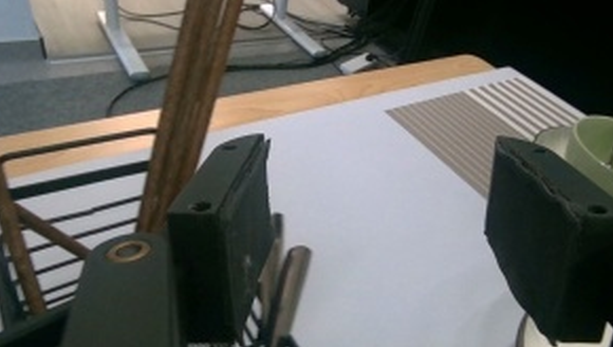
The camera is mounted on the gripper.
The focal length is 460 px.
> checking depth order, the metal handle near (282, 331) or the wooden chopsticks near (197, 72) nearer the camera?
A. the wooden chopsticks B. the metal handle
B.
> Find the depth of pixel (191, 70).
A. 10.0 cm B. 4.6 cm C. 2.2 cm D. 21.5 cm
D.
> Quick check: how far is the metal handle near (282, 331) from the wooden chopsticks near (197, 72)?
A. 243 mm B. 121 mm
B.
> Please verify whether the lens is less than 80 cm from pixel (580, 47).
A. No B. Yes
A.
